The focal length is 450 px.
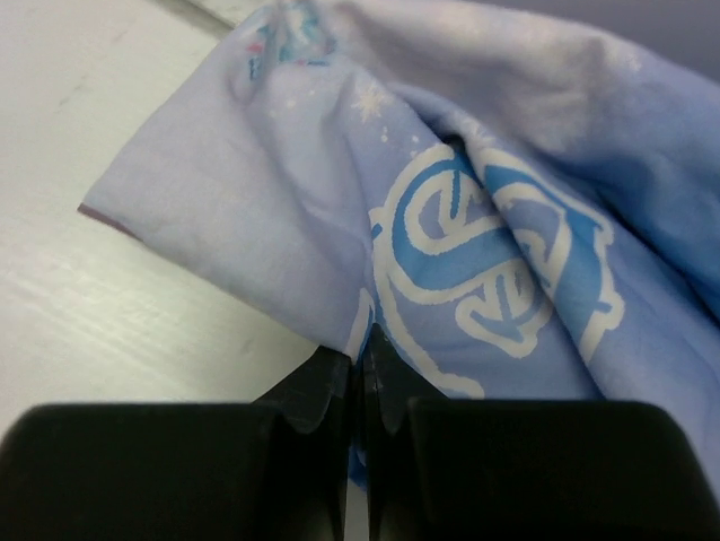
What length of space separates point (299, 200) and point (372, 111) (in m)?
0.045

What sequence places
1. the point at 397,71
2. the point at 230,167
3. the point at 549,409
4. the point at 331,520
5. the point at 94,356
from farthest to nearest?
the point at 397,71 > the point at 230,167 > the point at 94,356 > the point at 331,520 > the point at 549,409

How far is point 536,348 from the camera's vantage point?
16.5 centimetres

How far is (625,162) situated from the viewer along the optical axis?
16.6cm

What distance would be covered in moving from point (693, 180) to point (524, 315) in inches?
3.10

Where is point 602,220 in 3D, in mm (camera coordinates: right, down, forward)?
(97, -20, 178)

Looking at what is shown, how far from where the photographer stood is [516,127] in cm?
17.6

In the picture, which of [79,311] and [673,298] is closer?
[79,311]

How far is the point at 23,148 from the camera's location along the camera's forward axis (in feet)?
0.439

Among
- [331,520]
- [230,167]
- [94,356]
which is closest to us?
[331,520]

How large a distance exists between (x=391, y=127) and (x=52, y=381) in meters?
0.139

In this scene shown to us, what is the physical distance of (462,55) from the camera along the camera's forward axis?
16.5cm

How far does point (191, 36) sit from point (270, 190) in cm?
6.1

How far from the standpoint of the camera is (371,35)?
0.556 feet

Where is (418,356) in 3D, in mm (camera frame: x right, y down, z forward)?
(21, 30, 158)

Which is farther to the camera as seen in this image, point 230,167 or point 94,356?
point 230,167

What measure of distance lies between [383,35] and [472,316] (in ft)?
0.365

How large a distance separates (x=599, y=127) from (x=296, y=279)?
0.410ft

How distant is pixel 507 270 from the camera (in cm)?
17.1

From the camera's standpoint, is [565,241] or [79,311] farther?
[565,241]

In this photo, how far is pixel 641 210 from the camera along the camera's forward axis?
174 millimetres

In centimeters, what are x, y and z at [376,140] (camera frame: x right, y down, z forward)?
(0.6, -4.9, 16.8)

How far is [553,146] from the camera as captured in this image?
0.172 m
